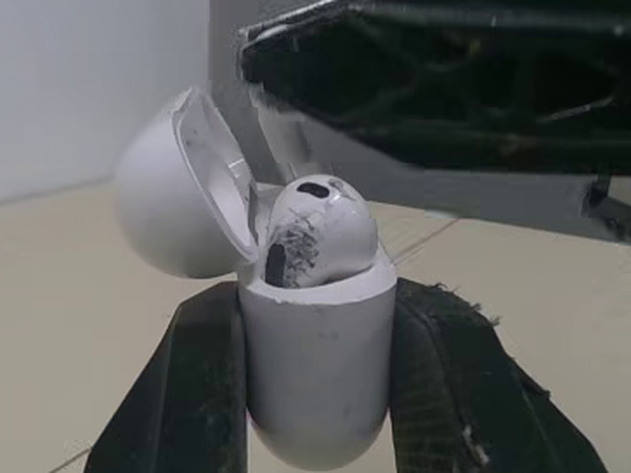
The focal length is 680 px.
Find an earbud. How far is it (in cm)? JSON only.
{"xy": [321, 241], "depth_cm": 8.1}
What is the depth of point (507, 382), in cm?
6.8
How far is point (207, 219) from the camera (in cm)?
8.9
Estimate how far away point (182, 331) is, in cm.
7.7
